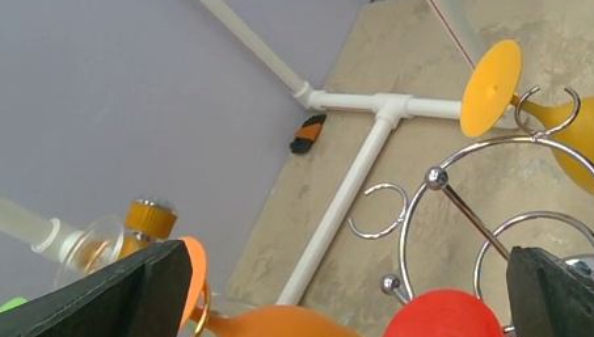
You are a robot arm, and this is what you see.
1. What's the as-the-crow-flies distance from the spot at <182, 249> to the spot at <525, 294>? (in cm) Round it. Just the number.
9
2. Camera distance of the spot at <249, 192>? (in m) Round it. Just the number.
0.88
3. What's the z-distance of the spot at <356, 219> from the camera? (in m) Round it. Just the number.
0.76
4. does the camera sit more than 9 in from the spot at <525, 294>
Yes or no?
no
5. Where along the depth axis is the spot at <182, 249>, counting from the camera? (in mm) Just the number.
155
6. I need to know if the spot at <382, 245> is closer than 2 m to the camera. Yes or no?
yes
